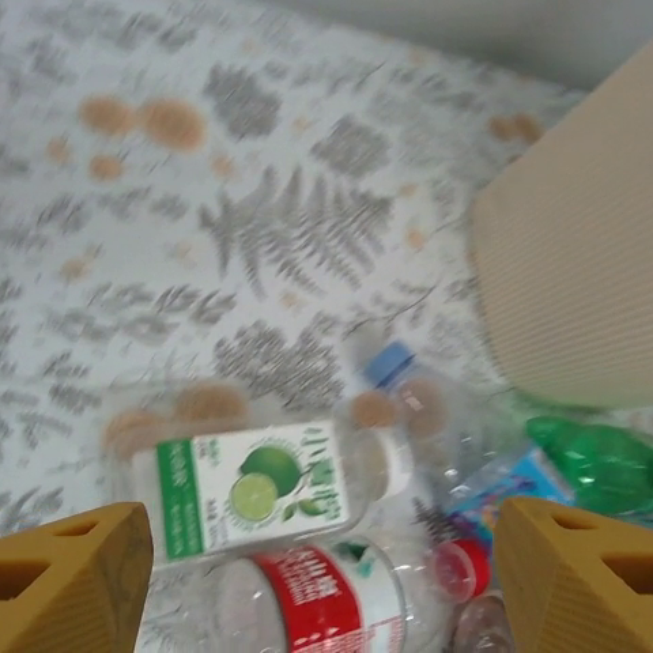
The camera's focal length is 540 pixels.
**Which object is more distant from the gripper's fingertips, the green bottle near (x=604, y=461) or the lime-label bottle near (x=257, y=490)?
Options: the lime-label bottle | the green bottle**
the green bottle

**Tell me the name of whichever is closer to the gripper's fingertips, the blue-capped bottle near (x=395, y=366) or the red-label bottle near (x=320, y=599).
Options: the blue-capped bottle | the red-label bottle**
the red-label bottle

